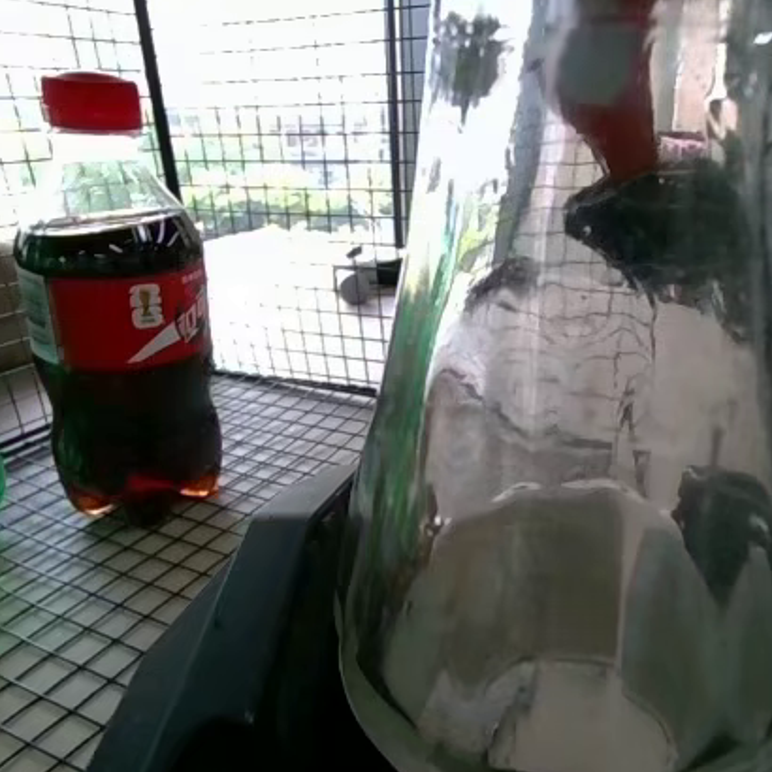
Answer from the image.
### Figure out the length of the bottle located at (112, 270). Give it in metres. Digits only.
0.156

